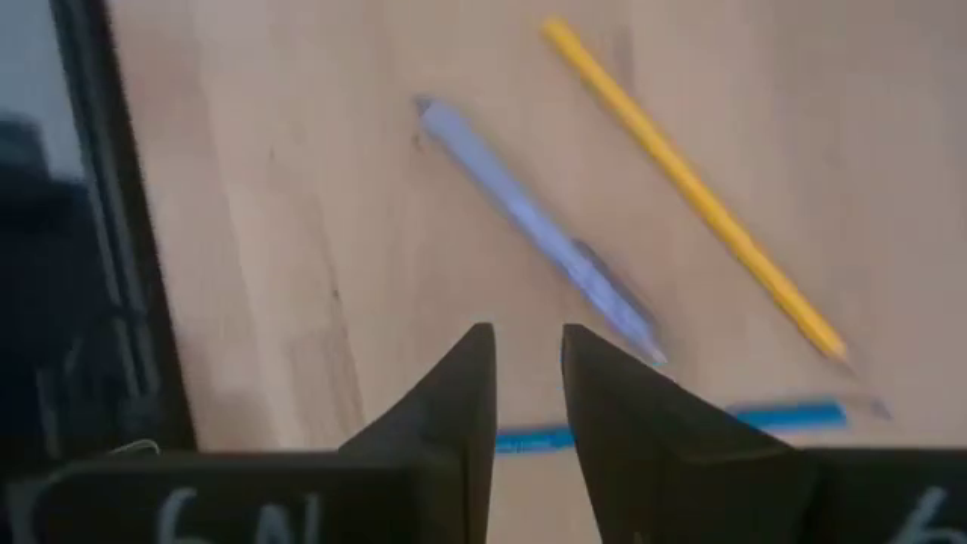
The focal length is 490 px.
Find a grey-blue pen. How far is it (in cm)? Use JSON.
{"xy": [571, 256], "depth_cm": 19.2}
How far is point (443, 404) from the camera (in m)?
0.068
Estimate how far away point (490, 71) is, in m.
0.200
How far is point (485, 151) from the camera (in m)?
0.198
